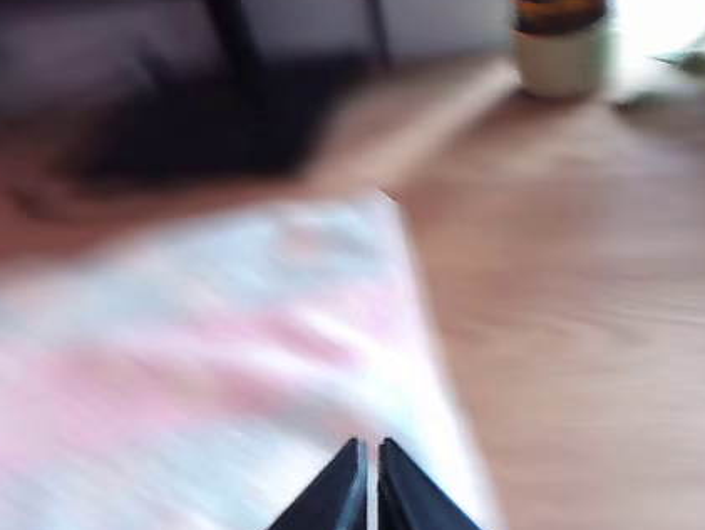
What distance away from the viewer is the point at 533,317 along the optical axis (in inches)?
12.50

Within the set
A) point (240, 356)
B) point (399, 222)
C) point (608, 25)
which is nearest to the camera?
point (240, 356)

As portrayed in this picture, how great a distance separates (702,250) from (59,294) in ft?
1.04

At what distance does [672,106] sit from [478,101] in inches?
4.53

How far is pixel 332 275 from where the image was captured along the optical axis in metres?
0.37

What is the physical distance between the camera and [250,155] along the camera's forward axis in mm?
474

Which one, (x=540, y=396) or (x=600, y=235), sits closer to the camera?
(x=540, y=396)

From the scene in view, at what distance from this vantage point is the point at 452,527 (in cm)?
9.4

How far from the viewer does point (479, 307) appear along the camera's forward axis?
329 mm

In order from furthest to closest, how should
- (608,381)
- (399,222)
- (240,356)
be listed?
(399,222) > (240,356) > (608,381)

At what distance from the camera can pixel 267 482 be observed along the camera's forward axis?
10.91 inches

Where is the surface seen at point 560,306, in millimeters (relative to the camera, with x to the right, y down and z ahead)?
(88, 17, 320)

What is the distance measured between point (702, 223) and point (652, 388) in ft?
0.35

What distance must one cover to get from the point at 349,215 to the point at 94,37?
0.34 meters

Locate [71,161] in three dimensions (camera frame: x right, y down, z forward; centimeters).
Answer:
(-19.5, -7.1, 53.3)

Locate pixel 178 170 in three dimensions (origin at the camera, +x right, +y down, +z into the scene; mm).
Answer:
(-109, -59, 481)

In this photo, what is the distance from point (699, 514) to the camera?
23.2 cm

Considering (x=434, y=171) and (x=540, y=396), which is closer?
(x=540, y=396)

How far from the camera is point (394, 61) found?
564 mm

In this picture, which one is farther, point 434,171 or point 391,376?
point 434,171

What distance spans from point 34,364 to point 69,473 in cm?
8.0

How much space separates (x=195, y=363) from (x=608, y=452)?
0.18 metres

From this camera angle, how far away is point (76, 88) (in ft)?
2.12
